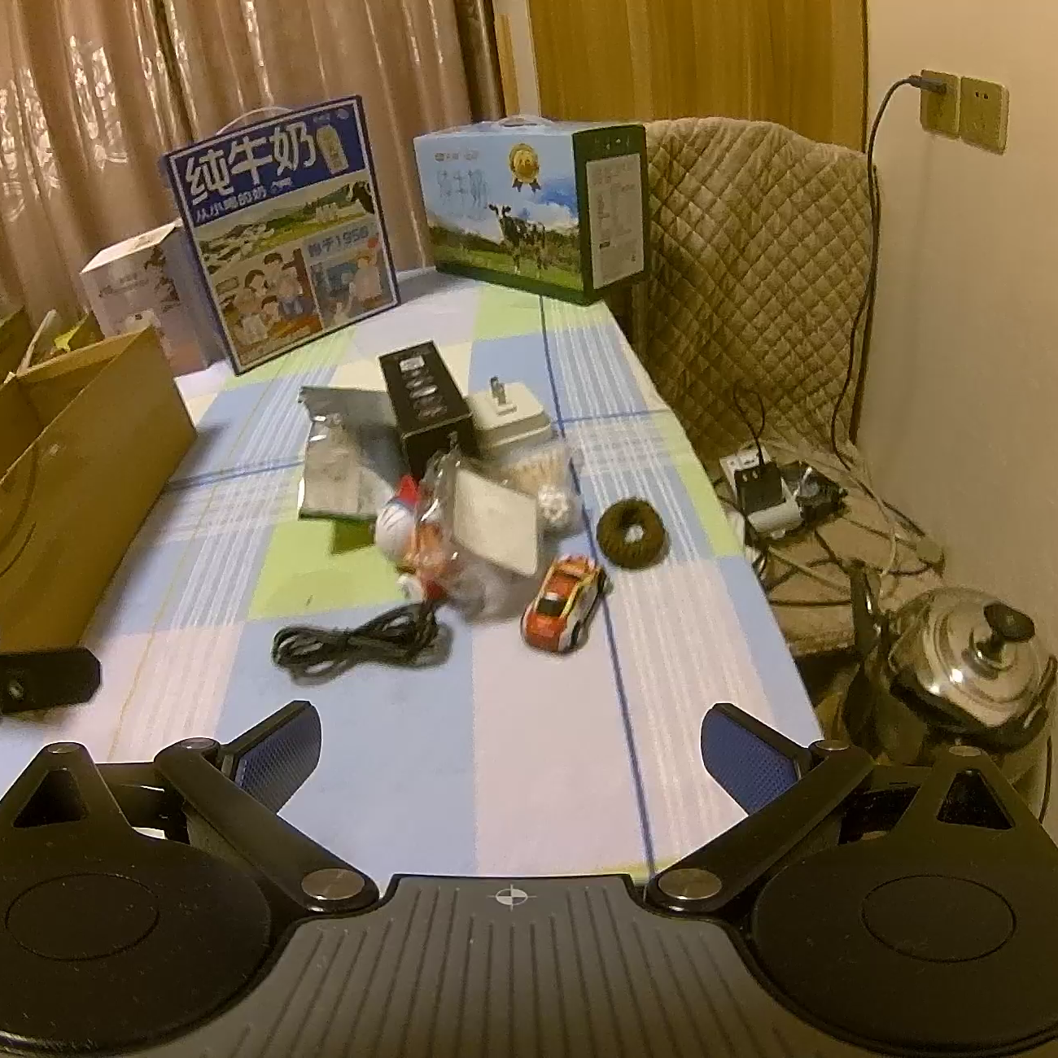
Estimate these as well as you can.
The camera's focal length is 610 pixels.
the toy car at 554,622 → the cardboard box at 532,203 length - 50.8 cm
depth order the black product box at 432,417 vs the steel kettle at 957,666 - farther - the steel kettle
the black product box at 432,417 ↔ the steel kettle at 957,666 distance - 49.5 cm
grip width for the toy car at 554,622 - 3.0 cm
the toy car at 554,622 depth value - 31.4 cm
